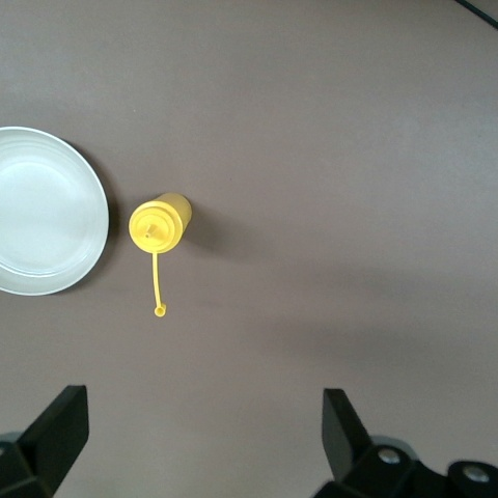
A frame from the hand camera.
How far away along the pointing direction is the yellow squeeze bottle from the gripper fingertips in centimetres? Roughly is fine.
Approximately 19 centimeters.

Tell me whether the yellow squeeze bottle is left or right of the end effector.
Left.

